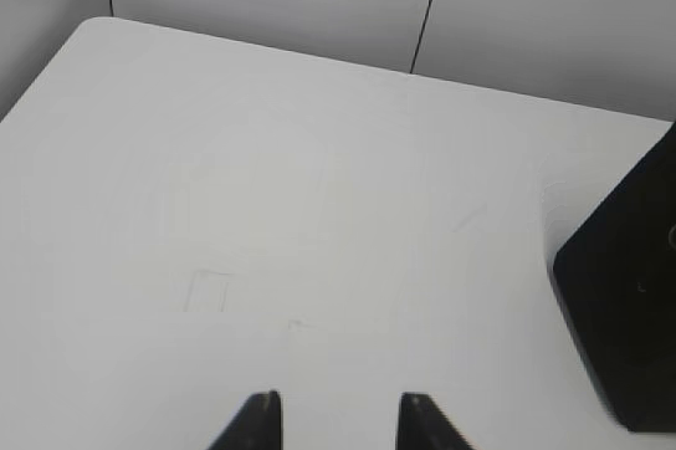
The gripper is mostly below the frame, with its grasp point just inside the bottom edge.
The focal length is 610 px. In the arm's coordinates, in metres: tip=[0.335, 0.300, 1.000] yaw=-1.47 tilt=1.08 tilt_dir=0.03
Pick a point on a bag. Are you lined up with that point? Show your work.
Bag: pixel (657, 293)
Spot straight below the gripper: below the picture
Offset right in the picture ≈ 0.221 m
Offset up in the picture ≈ 0.192 m
Picture right, in the arm's axes = (cos(yaw), sin(yaw)) = (cos(-1.47), sin(-1.47)) = (0.101, -0.995)
Picture up, in the arm's axes = (-sin(yaw), cos(yaw)) = (0.995, 0.101)
Move = offset right · picture right + offset up · picture up = 0.221 · (0.101, -0.995) + 0.192 · (0.995, 0.101) = (0.213, -0.201) m
New position = tip + move = (0.335, 0.300) + (0.213, -0.201) = (0.548, 0.099) m
Length of the move = √(0.213² + (-0.201)²) = 0.293 m
Lined up (within 0.02 m)? 0.293 ≥ 0.02, so no
